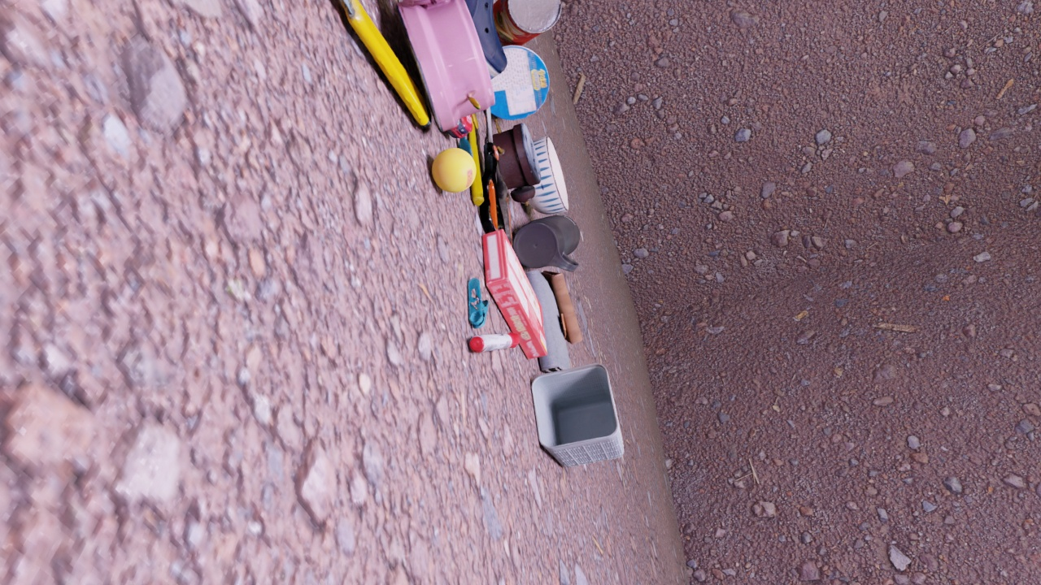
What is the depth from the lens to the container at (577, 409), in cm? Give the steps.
Opposite edges: (568, 370), (585, 464)
Real span across the view ≈ 11.3 cm
Apparent span = √((585 − 568)² + (464 − 370)²) = 96 px
Focal length ≈ 750 px
Distance from the camera = focal length × real span / apparent span = 750 × 11.3 / 96 = 88.3 cm
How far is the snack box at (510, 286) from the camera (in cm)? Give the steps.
Opposite edges: (483, 235), (545, 355)
Real span across the view ≈ 15.3 cm
Apparent span = √((545 − 483)² + (355 − 235)²) = 135 px
Distance from the camera = focal length × real span / apparent span = 750 × 15.3 / 135 = 85.0 cm
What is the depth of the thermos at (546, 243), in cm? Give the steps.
Opposite edges: (512, 242), (580, 241)
Real span across the view ≈ 9.6 cm
Apparent span = √((580 − 512)² + (242 − 241)²) = 68 px
Distance from the camera = focal length × real span / apparent span = 750 × 9.6 / 68 = 105.9 cm
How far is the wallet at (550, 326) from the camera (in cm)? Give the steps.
Opposite edges: (539, 270), (554, 371)
Real span across the view ≈ 13.5 cm
Apparent span = √((554 − 539)² + (371 − 270)²) = 102 px
Distance from the camera = focal length × real span / apparent span = 750 × 13.5 / 102 = 99.3 cm
